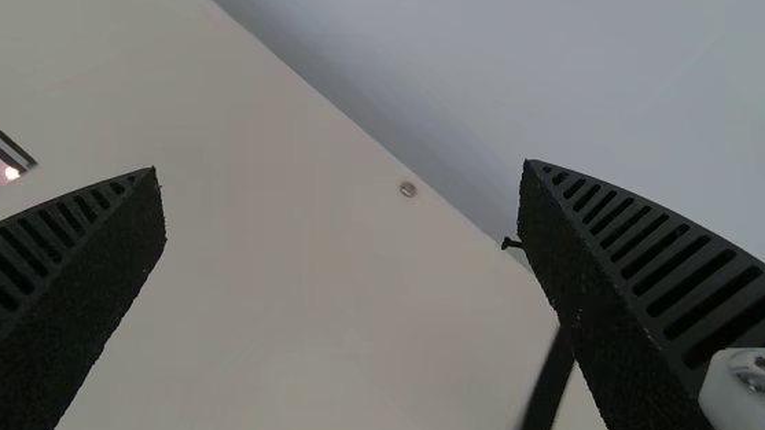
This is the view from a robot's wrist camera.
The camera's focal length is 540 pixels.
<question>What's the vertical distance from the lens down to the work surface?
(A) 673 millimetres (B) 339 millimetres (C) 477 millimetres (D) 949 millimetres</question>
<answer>B</answer>
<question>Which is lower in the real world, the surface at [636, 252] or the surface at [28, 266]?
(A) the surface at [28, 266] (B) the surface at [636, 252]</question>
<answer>A</answer>
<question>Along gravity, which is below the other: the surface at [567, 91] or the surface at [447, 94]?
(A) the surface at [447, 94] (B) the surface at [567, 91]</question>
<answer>A</answer>
